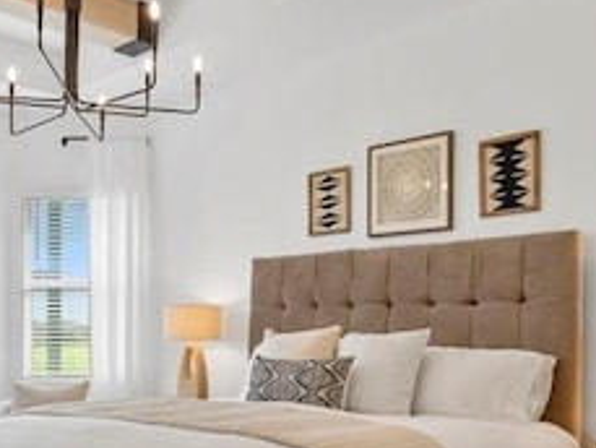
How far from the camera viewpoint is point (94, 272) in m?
5.44

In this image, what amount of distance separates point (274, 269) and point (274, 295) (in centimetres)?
15

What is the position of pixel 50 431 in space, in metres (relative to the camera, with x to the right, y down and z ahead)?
(-0.86, 0.72, 2.55)

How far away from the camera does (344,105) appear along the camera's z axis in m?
4.52

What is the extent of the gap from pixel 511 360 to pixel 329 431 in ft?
4.12

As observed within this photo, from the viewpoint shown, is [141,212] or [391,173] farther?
[141,212]

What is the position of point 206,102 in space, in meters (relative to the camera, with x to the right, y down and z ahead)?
(-0.62, -0.78, 5.26)

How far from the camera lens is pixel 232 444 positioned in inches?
85.5

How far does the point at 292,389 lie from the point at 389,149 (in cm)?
147

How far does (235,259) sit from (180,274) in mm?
551

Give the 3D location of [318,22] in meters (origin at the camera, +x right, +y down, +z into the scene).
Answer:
(0.08, -1.00, 4.17)

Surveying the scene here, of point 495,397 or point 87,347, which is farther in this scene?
point 87,347

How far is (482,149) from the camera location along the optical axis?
3.93 metres

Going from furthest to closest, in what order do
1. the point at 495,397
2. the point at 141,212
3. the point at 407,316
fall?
1. the point at 141,212
2. the point at 407,316
3. the point at 495,397

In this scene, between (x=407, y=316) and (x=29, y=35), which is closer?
(x=407, y=316)

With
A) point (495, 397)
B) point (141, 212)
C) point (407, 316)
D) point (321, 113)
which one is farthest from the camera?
point (141, 212)

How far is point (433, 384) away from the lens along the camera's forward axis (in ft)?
11.3

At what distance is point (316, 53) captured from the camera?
4611 millimetres

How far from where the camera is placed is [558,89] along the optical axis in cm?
373

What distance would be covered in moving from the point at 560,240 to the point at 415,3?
1.36 metres

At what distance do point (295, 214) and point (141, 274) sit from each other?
1.37 meters

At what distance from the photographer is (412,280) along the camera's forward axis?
13.0 feet

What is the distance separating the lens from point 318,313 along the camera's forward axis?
429 cm
